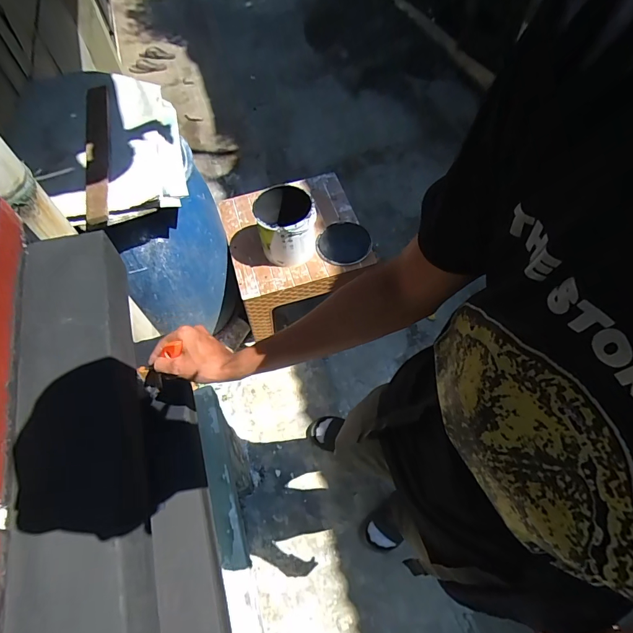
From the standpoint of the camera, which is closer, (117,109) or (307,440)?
(117,109)

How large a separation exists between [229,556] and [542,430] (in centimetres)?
75.2

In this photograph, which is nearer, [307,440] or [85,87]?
[85,87]

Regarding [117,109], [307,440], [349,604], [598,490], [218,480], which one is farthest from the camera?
[307,440]

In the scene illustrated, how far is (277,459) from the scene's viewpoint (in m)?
1.380

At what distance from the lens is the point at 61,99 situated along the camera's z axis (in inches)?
40.63

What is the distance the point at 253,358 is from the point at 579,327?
14.94 inches

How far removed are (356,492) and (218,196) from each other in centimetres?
161.8

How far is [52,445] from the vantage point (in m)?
0.386

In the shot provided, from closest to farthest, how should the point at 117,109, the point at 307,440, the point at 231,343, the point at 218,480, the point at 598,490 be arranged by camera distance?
the point at 598,490 < the point at 218,480 < the point at 117,109 < the point at 307,440 < the point at 231,343

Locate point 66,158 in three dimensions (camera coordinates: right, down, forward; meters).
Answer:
(-0.614, -0.389, 0.948)

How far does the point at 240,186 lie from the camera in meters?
2.287

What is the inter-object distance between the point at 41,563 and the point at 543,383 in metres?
0.403

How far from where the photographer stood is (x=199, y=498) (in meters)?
0.606

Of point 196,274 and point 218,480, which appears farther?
point 196,274

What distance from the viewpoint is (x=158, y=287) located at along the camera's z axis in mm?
1113

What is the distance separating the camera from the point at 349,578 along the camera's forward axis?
1206 mm

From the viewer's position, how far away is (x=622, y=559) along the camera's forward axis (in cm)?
22.1

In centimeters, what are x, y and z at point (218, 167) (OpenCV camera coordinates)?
(-59.1, -90.3, 233.8)

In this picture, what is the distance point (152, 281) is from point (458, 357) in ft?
3.159

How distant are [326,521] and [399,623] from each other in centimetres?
34.6

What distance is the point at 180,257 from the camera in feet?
3.523

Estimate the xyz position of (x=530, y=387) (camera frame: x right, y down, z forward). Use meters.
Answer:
(0.141, 0.047, 0.255)
